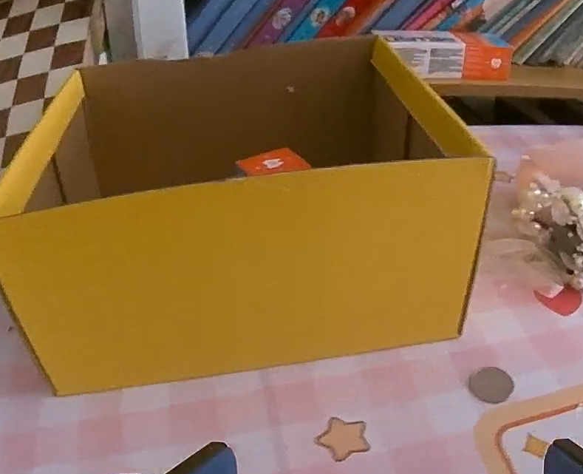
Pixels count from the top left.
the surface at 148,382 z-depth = 292 millimeters.
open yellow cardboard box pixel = 241,256
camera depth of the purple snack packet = Not in the image.
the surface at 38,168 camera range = 294 millimeters.
